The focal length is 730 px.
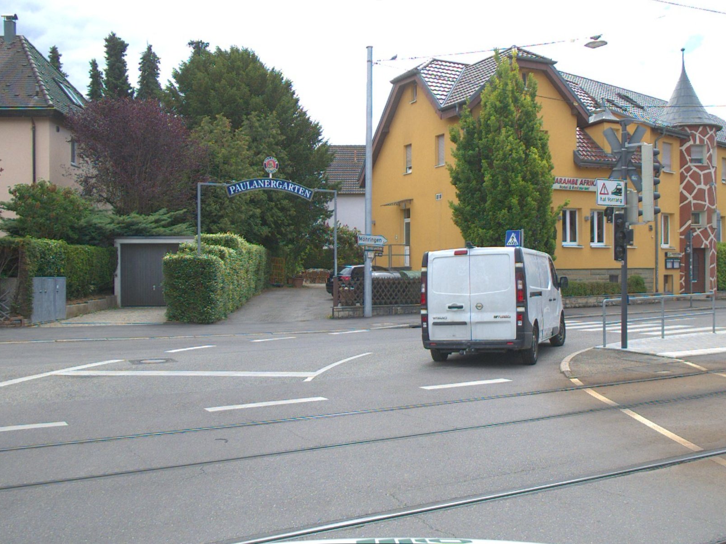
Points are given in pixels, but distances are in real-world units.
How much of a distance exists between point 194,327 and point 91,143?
12484 millimetres

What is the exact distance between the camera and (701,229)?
3532 cm

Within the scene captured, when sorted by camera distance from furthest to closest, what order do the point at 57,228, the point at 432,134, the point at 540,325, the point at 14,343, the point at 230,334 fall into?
the point at 432,134, the point at 57,228, the point at 230,334, the point at 14,343, the point at 540,325

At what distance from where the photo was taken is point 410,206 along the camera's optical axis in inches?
1345

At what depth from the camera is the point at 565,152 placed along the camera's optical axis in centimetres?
3148

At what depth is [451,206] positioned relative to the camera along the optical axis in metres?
28.6

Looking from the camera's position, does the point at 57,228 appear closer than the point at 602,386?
No

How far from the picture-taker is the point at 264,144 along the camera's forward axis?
124ft

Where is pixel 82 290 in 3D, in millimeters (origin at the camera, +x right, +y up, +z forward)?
(-9165, -576, 24106)

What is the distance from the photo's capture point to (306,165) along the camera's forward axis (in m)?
41.7

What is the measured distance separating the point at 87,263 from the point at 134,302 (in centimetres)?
303

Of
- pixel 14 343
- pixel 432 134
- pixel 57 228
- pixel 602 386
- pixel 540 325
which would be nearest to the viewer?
pixel 602 386

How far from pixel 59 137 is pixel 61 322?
12362 mm

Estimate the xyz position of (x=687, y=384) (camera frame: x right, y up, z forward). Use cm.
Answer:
(446, -147, 999)

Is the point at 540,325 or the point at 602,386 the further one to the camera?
the point at 540,325

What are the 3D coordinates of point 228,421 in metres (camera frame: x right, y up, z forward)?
(-1.42, -1.50, 7.73)

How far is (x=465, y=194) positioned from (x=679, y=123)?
46.6ft

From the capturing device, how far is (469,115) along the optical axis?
28.6m

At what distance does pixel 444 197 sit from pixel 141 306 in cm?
1318

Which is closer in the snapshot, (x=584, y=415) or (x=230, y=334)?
(x=584, y=415)

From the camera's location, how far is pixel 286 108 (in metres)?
39.7

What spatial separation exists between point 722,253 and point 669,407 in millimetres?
32102

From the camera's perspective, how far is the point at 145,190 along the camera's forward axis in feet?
95.1
